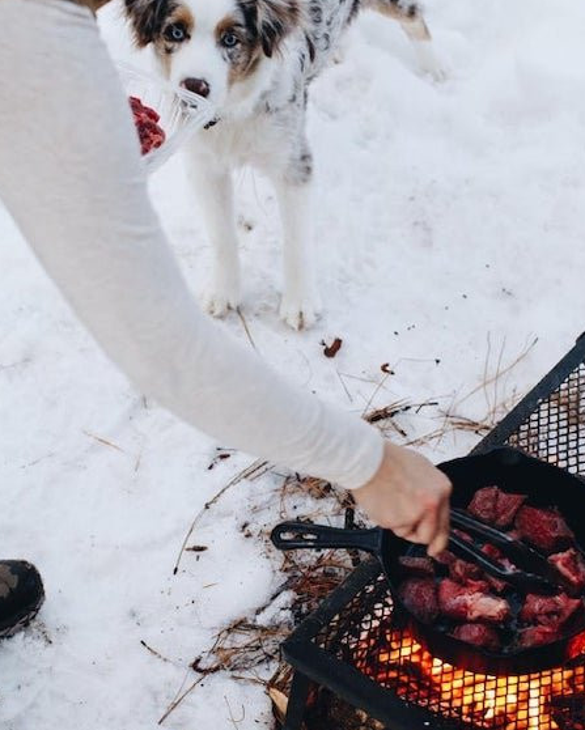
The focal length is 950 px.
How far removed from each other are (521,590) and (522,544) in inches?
8.7

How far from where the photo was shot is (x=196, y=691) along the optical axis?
2.57m

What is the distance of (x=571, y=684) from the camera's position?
78.6 inches

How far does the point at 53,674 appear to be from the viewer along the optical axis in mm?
2633

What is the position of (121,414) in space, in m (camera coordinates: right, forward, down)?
(-0.59, 3.27, 0.17)

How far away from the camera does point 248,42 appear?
3.13 metres

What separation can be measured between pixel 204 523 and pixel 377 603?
0.86 m

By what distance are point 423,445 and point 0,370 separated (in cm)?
155

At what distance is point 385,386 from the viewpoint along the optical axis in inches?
130

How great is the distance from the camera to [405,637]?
2.12 metres

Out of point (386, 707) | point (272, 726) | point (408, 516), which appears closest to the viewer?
point (408, 516)

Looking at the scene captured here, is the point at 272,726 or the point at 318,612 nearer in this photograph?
the point at 318,612

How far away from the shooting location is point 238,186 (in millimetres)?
4158

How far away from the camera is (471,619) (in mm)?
2025

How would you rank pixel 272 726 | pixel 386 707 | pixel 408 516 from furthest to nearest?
pixel 272 726, pixel 386 707, pixel 408 516

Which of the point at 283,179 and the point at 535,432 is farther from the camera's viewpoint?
the point at 283,179

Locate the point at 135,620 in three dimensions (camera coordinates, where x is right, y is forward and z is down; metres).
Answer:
(-0.45, 2.74, 0.74)

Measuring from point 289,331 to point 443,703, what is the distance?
1.84m

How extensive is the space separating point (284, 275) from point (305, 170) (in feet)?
1.31

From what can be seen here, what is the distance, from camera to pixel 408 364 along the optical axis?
11.1 ft

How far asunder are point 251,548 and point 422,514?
145 cm

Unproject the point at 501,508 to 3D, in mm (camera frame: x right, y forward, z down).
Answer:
(470, 2138, 322)

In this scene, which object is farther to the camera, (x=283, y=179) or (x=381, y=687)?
(x=283, y=179)
